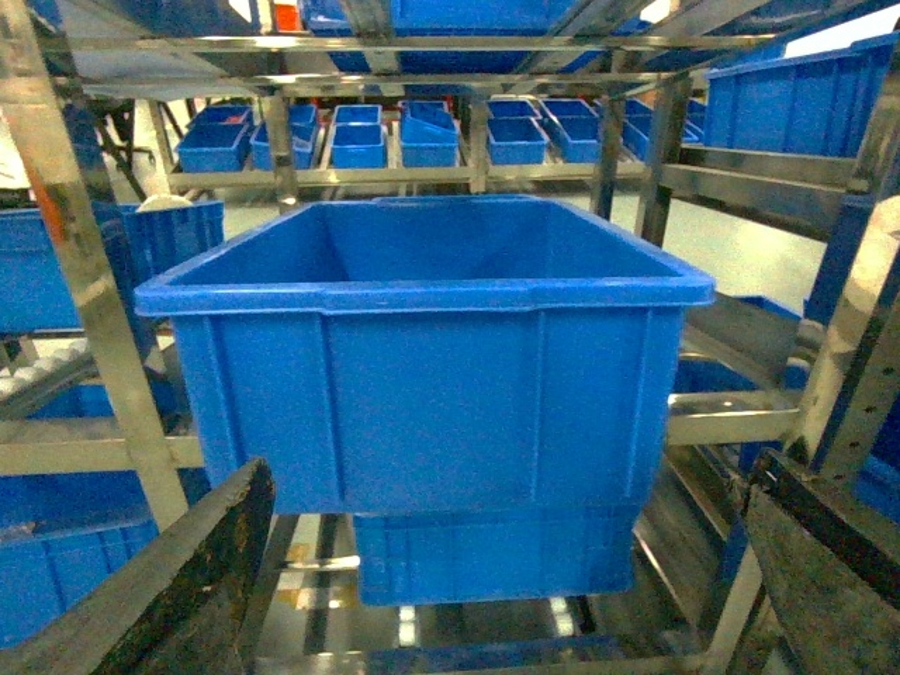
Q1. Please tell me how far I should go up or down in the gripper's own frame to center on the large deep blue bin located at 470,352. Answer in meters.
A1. Down 0.109 m.

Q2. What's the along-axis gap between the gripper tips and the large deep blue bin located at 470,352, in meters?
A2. Approx. 0.226 m.

